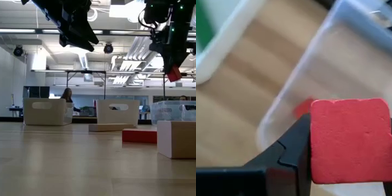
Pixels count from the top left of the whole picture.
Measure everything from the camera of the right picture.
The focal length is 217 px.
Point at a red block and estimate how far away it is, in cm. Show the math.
Pixel: (351, 140)
Endpoints: (351, 99), (353, 182)
Span in pixels = √((353 - 351)² + (182 - 99)²) = 83 px
Actual span ≈ 3.0 cm
Distance = focal length · actual span / span in pixels = 217 · 3.0 / 83 = 7.8 cm
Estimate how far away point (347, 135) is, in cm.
8.0
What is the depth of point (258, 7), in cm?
26.8
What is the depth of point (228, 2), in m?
0.272
